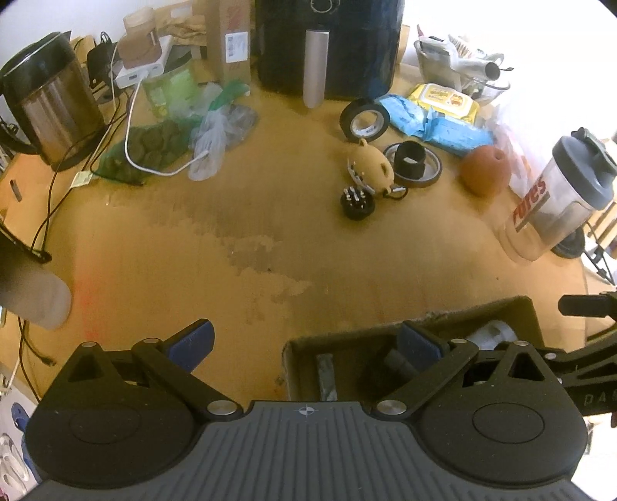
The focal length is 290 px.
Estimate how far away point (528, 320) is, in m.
0.212
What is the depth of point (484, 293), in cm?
30.1
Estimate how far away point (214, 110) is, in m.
0.392
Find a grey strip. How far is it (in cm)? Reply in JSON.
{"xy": [326, 372], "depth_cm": 24.7}
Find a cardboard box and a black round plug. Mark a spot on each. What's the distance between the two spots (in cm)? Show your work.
Cardboard box: at (443, 321), depth: about 22.1 cm
Black round plug: at (357, 200), depth: about 33.3 cm
Offset in the image plane: about 13.5 cm
Depth offset = 33.3 - 22.1 = 11.2 cm
Total distance = sqrt(offset in the image plane^2 + depth offset^2) = sqrt(13.5^2 + 11.2^2) = 17.5 cm
